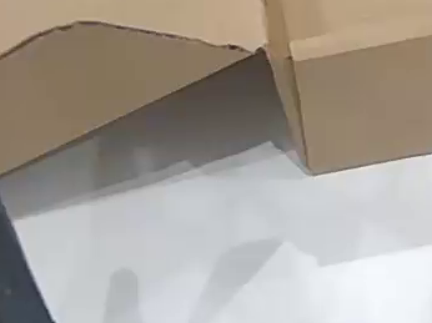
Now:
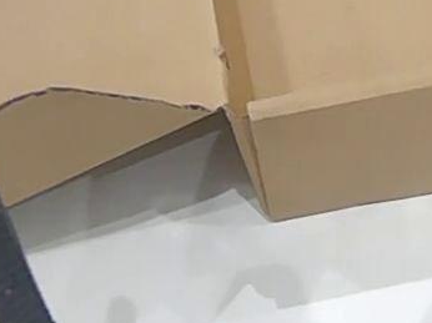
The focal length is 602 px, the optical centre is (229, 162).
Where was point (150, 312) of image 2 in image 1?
[181, 270]
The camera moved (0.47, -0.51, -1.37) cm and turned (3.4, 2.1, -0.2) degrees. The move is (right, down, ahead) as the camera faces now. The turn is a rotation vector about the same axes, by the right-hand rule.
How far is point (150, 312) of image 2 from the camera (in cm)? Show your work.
Same point in image 1: (181, 270)
Lens distortion: small
Without the rotation = (181, 270) rotated by (-3.4, -2.1, 0.2) degrees = (158, 308)
Shift in x = 158 - 150 = 8 px, too small to triangulate
Depth by eye ≈ 23.2 cm
